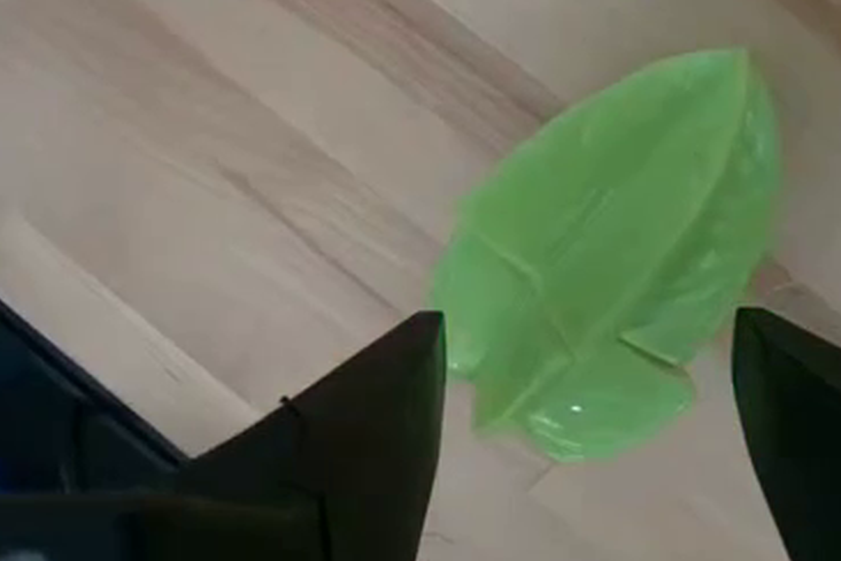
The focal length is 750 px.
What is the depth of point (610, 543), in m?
0.191
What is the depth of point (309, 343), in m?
0.205
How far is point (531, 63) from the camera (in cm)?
14.6
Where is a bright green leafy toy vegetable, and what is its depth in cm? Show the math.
Pixel: (612, 240)
Edge pixels: (515, 426), (701, 54)
Span in the image = sqrt((701 - 515)^2 + (426 - 54)^2) = 416 px
True span ≈ 6.7 cm
Distance = focal length * true span / span in the image = 750 * 6.7 / 416 = 12.1 cm
